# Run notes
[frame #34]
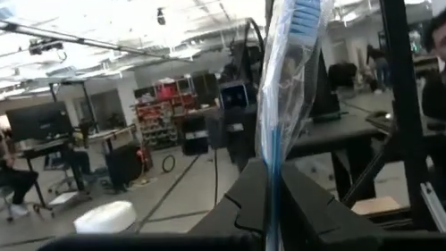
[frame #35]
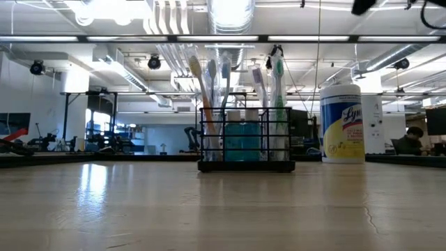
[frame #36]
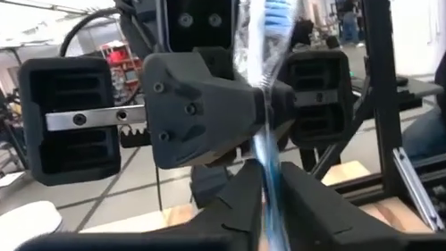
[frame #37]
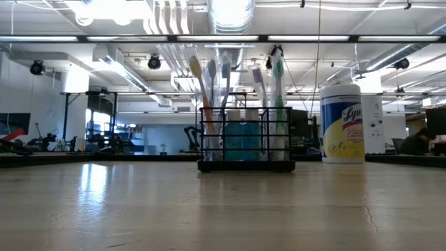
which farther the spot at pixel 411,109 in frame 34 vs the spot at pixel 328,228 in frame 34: The spot at pixel 411,109 in frame 34
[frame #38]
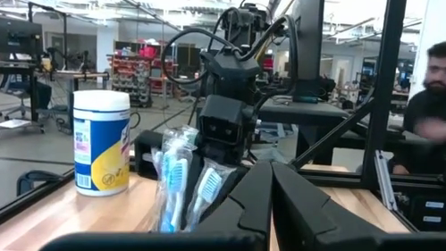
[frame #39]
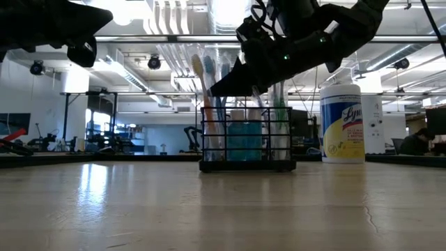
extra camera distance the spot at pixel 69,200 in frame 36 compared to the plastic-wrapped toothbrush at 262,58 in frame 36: 2.87 m
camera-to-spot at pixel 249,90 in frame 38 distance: 0.38 m
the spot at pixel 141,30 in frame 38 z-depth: 5.01 m
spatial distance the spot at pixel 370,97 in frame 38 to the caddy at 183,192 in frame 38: 0.58 m
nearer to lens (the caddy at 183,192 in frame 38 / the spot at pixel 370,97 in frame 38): The caddy at 183,192 in frame 38
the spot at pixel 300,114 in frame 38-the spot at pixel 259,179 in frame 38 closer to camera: The spot at pixel 259,179 in frame 38
